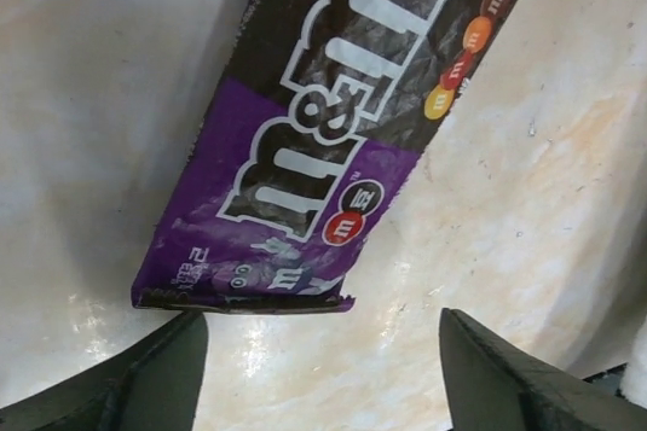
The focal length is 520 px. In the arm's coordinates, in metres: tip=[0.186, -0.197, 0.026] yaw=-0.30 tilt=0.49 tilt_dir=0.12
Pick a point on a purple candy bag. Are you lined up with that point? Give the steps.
Purple candy bag: pixel (367, 33)
Spot straight below the gripper: (318, 312)
Gap right in the image: about 0.007 m
Gap up in the image: about 0.079 m
Image right, in the arm's axes = (cos(yaw), sin(yaw)) = (cos(-0.30), sin(-0.30)) = (0.955, -0.296)
Image up, in the arm's axes = (-sin(yaw), cos(yaw)) = (0.296, 0.955)
Move = gap right * image right + gap up * image up = 0.007 * (0.955, -0.296) + 0.079 * (0.296, 0.955) = (0.030, 0.073) m
Target = tip + move = (0.186, -0.197) + (0.030, 0.073) = (0.216, -0.124) m
Distance to move = sqrt(0.030^2 + 0.073^2) = 0.079 m
Lined up (within 0.02 m)? 0.079 >= 0.02, so no
